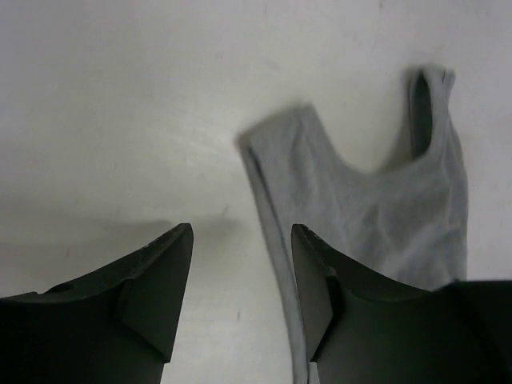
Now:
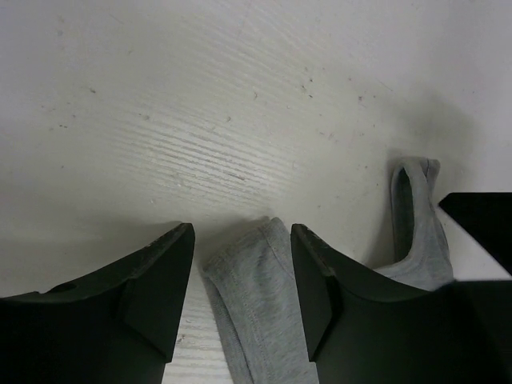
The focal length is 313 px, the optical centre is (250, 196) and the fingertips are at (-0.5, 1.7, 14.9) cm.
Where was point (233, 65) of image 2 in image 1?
out of view
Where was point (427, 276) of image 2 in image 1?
[445, 175]
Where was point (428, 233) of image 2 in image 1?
[445, 133]
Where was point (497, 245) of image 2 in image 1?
out of view
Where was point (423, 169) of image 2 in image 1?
[440, 76]
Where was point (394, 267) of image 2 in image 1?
[413, 165]
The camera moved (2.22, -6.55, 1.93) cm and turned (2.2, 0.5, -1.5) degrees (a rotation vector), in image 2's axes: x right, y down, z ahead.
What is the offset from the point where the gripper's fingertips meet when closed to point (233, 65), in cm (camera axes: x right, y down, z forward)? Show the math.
Same point in image 1: out of view, so can't triangulate
Estimated depth ≈ 15.6 cm
Right of the camera = (x - centre x) × depth / focal length = (233 - 250) × 15.6 / 313 = -0.8 cm
Down from the camera = (y - centre y) × depth / focal length = (65 - 196) × 15.6 / 313 = -6.5 cm
From the fingertips = (right, down, depth) - fingertips = (-0.8, -6.5, 15.6) - (-0.5, 1.7, 14.9) = (-0.3, -8.2, 0.7) cm
Would the fingertips close on that exact spot? no
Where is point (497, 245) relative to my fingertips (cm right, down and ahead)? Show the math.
Same point in image 1: out of view, so can't triangulate
Estimated depth ≈ 17.9 cm
Right of the camera ≈ 14.3 cm
Down from the camera ≈ 2.8 cm
From the fingertips = (right, down, depth) - fingertips = (14.3, 2.8, 17.9) - (-0.5, 1.7, 14.9) = (14.8, 1.1, 3.0) cm
Would the fingertips close on that exact spot? no
